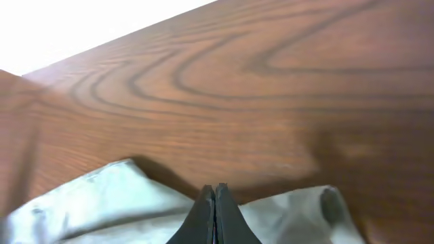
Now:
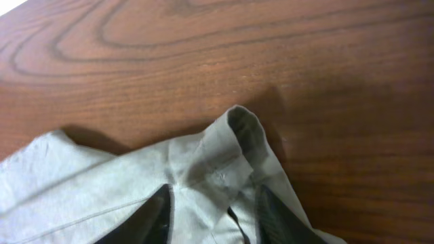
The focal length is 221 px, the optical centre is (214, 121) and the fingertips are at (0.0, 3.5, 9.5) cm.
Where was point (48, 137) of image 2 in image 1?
[123, 166]
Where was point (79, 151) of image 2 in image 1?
[152, 185]
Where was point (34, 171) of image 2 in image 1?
[105, 193]
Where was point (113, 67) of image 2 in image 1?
[188, 110]
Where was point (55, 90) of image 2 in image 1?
[129, 121]
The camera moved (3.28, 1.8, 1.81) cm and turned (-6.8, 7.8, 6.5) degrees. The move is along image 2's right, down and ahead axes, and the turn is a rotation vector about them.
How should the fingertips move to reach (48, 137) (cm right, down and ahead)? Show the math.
Same point in image 1: (123, 166)
Lens distortion: small
With the camera's turn undone = (123, 166) rotated by (6.8, -7.8, -6.5) degrees = (92, 153)
Parallax in x = 92 − 48 = 44 px
Pixels from centre = 92 − 214 = -122 px
Depth = (focal length × move right − pixels from centre × move ahead) / parallax = (221 × 3.28 − (-122) × 1.81) / 44 = (724.88 − (-220.82)) / 44 = 945.7 / 44 = 21.5 cm
Right of the camera ≈ -16.4 cm
Down from the camera ≈ 1.7 cm
Offset = (right, down, depth) − fingertips = (-16.4, 1.7, 21.5) − (0.0, 3.5, 9.5) = (-16.4, -1.8, 12.0) cm
Between the fingers? no
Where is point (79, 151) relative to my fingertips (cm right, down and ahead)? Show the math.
Same point in image 1: (152, 185)
Lens distortion: small
With the camera's turn undone = (152, 185) rotated by (6.8, -7.8, -6.5) degrees = (127, 168)
Parallax in x = 127 − 79 = 48 px
Pixels from centre = 127 − 214 = -87 px
Depth = (focal length × move right − pixels from centre × move ahead) / parallax = (221 × 3.28 − (-87) × 1.81) / 48 = (724.88 − (-157.47)) / 48 = 882.35 / 48 = 18.4 cm
Right of the camera ≈ -11.4 cm
Down from the camera ≈ 2.6 cm
Offset = (right, down, depth) − fingertips = (-11.4, 2.6, 18.4) − (0.0, 3.5, 9.5) = (-11.4, -0.9, 8.9) cm
Between the fingers? no
